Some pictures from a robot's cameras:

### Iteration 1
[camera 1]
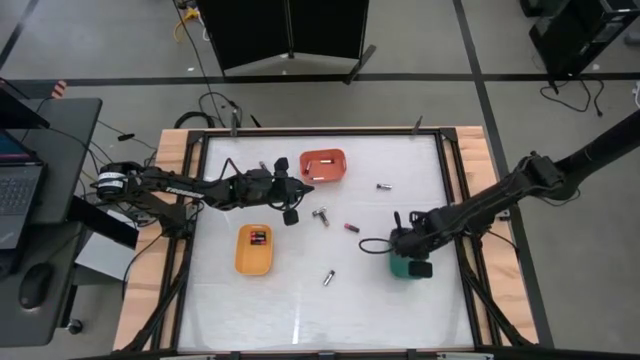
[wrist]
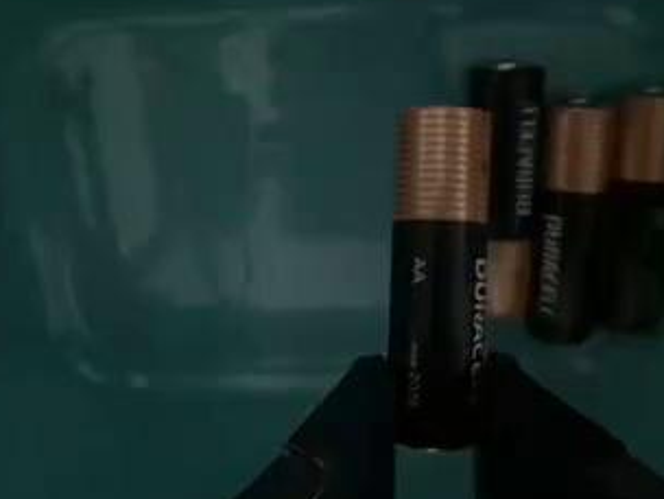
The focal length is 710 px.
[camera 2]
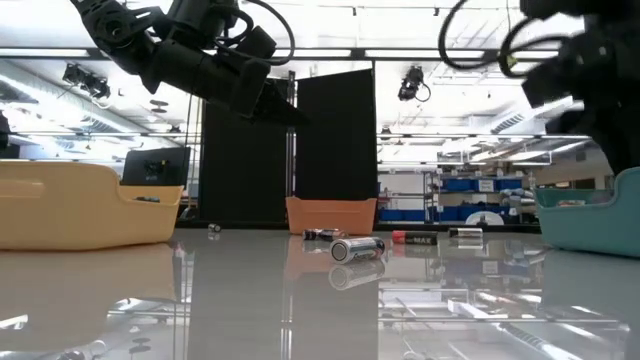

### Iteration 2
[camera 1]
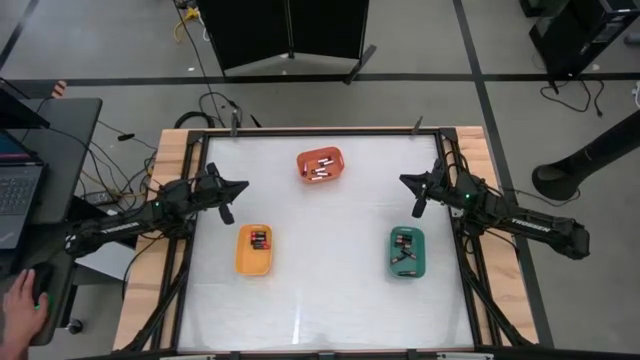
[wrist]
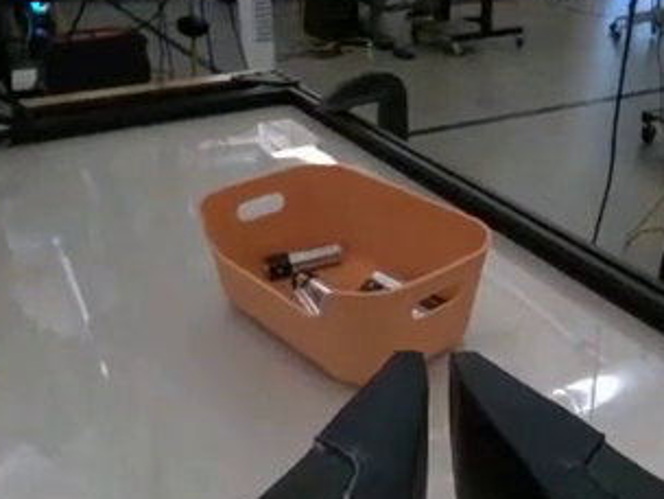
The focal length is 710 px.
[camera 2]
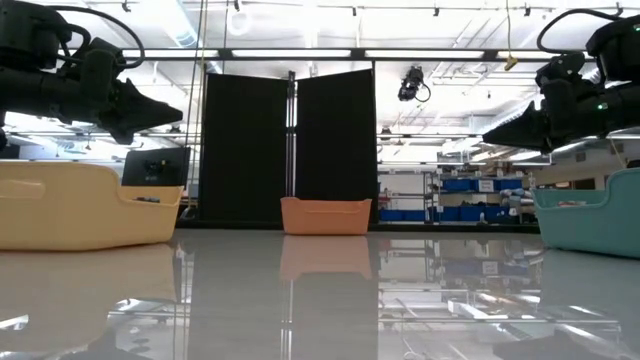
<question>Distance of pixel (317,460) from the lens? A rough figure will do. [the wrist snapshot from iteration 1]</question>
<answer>7 cm, roughly.</answer>
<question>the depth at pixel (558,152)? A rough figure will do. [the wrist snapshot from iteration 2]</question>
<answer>Approximately 312 cm.</answer>
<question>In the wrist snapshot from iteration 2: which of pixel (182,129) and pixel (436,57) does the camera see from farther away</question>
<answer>That would be pixel (436,57).</answer>
